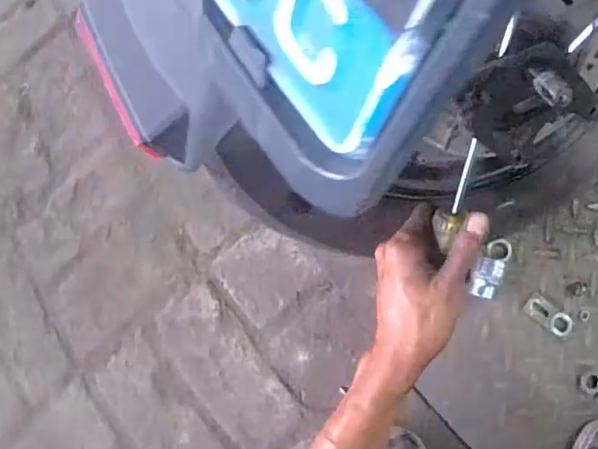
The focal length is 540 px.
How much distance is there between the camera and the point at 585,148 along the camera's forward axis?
0.452m

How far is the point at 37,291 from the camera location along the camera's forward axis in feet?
2.127

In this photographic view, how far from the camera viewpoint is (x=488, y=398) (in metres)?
0.540

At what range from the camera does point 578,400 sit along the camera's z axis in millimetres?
520

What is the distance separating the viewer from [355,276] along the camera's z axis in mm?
588

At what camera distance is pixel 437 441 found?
1.774 ft

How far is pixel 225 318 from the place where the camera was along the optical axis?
1.988 ft

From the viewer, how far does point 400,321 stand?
39.5 centimetres
